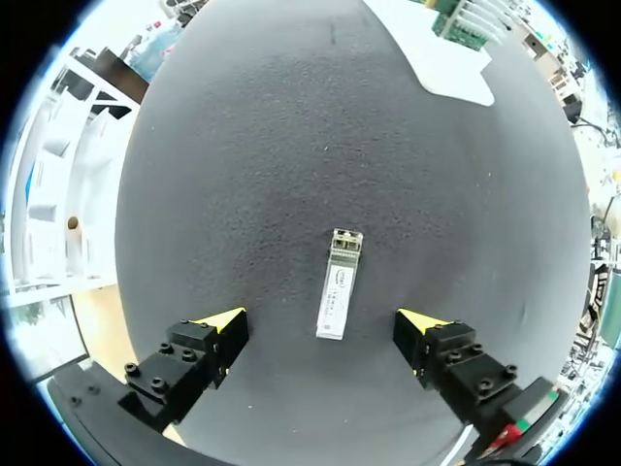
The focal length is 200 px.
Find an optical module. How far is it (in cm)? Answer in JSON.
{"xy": [338, 285], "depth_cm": 9.8}
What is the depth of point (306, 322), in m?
0.106
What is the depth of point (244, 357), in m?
0.106
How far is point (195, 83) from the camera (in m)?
0.108
